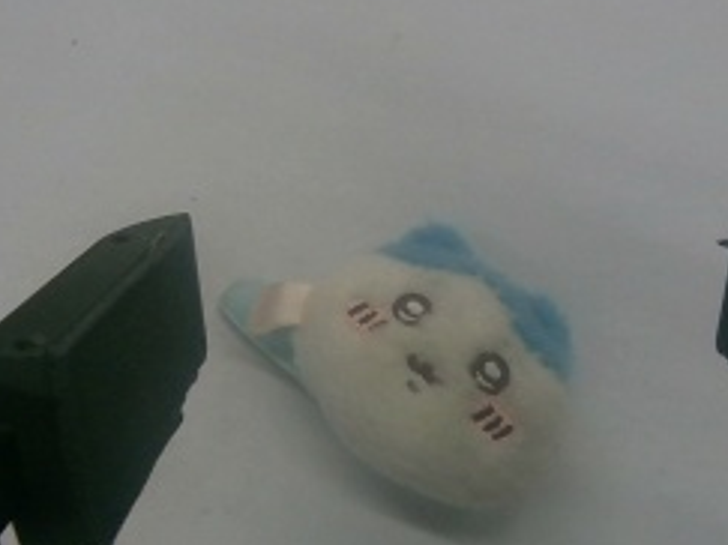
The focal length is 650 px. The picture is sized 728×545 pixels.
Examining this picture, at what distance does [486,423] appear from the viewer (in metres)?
0.131

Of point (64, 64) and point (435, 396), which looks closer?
point (435, 396)

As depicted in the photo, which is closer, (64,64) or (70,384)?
(70,384)

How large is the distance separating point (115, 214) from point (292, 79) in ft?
0.213

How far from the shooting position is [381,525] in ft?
0.498

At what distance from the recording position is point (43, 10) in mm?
209

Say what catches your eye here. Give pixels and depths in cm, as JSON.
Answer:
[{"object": "plush toy", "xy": [441, 366], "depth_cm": 13.3}]

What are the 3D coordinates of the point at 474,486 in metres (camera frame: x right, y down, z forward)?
(0.023, 0.043, 0.132)

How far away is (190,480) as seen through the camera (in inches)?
6.11

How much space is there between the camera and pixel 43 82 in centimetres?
19.8

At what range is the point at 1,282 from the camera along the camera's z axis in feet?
0.566

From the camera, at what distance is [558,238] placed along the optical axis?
18.0 cm

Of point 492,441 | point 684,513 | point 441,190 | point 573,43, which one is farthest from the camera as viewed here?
point 573,43

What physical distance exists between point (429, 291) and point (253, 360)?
5.2cm

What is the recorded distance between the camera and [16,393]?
68 mm

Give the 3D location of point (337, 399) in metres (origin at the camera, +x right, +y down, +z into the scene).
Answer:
(-0.005, 0.027, 0.138)

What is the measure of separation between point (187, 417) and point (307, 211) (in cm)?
6.2

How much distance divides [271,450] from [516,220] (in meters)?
0.090
